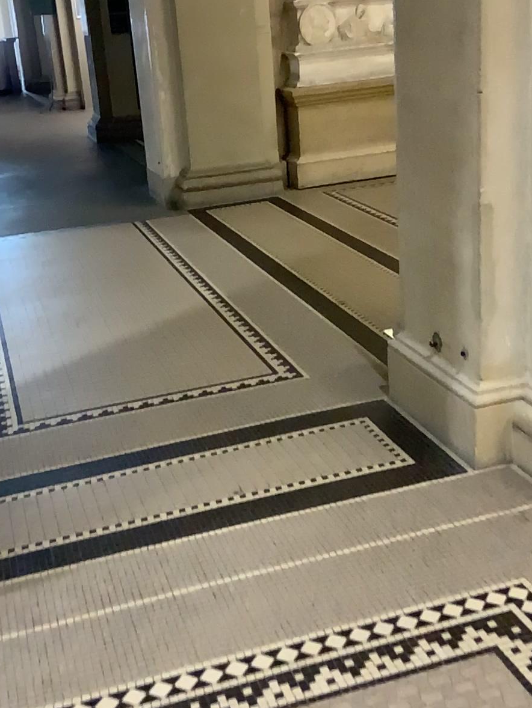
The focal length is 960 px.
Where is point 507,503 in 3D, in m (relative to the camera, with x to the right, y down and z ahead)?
(0.70, 0.44, 2.87)

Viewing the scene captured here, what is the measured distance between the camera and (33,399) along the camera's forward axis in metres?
3.85

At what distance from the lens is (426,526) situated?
280cm

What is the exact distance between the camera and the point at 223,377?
3948mm

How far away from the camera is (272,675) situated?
2254 millimetres

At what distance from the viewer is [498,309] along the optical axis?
299 centimetres

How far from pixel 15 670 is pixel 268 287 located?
114 inches

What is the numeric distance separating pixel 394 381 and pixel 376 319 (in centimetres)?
103

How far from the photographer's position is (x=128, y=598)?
8.44 ft

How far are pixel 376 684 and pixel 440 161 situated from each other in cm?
154

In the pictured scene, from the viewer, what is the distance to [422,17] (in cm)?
289

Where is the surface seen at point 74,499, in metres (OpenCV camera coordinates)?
(-0.61, 0.46, 3.08)

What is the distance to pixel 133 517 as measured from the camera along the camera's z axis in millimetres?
2961

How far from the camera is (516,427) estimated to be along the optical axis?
300 cm

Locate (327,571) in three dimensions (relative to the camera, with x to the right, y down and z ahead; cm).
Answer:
(16, 58, 262)
